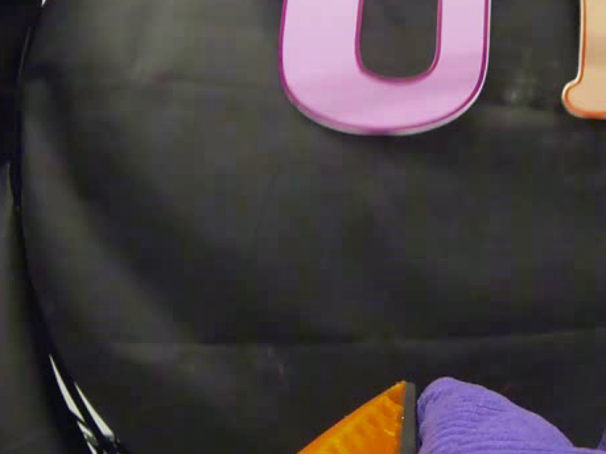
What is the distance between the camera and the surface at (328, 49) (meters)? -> Its depth is about 0.465 m.
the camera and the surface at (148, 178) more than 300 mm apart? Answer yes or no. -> Yes.
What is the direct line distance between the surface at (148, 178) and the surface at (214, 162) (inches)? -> 3.3 in or so.
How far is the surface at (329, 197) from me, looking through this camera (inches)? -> The camera is 19.1 in from the surface at (329, 197).
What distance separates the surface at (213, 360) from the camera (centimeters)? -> 48.6 cm.
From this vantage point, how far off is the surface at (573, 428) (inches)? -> It's roughly 19.5 in from the lens.
